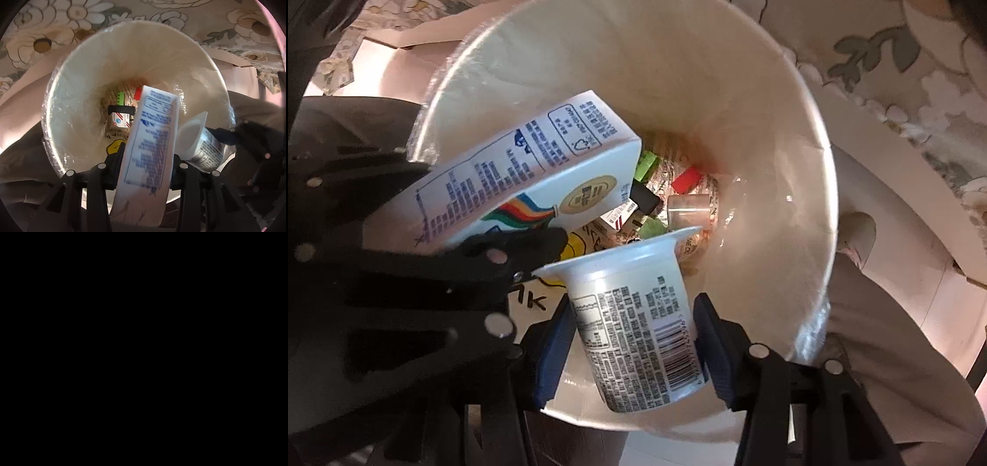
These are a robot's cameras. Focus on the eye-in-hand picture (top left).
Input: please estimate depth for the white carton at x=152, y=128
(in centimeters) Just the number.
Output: 8.5
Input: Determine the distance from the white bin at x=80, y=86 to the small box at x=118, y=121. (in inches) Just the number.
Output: 8.2
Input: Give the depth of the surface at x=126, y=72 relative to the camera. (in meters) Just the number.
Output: 0.235
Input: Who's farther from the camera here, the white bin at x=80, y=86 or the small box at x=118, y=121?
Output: small box
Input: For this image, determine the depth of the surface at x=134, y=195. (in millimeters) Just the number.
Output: 60
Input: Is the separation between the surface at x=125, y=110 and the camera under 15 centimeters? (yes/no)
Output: No.
